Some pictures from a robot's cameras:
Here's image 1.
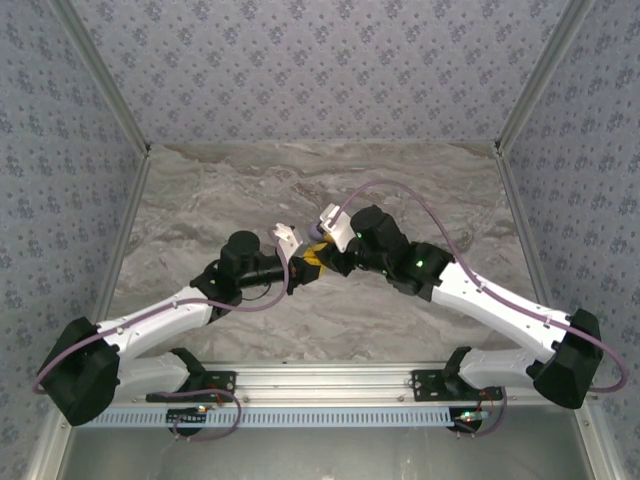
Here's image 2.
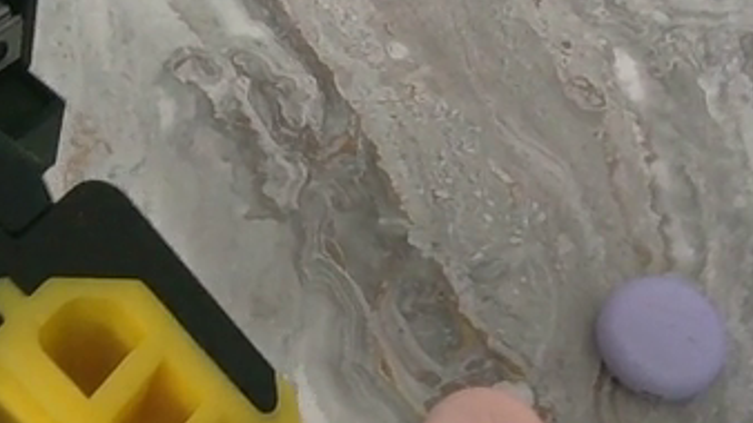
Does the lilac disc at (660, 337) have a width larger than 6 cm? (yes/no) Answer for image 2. no
